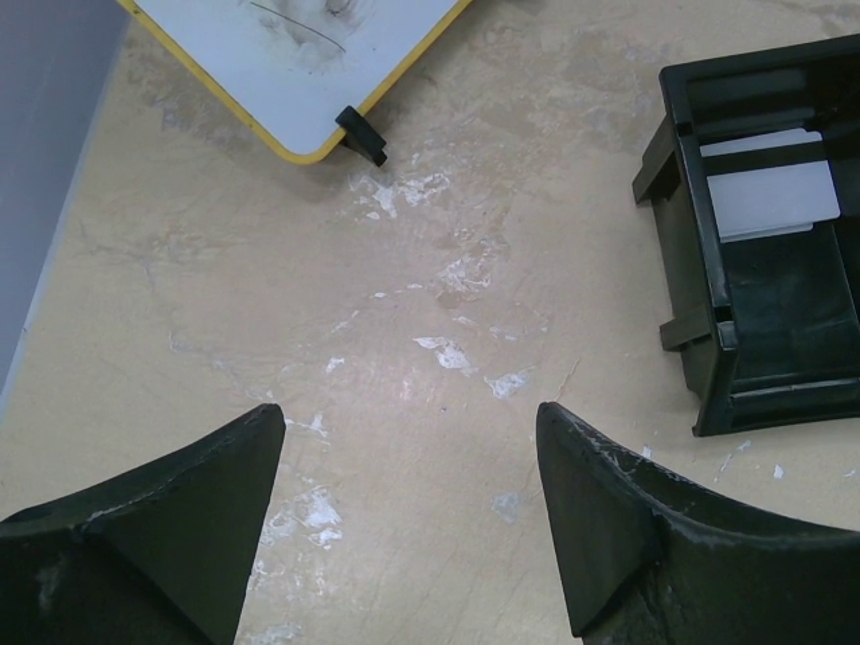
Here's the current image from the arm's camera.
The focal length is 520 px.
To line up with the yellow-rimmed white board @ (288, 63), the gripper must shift left.
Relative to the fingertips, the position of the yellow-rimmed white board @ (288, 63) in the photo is higher.
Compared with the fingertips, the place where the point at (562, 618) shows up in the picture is lower.
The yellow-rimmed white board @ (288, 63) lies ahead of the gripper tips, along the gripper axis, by 23.5cm.
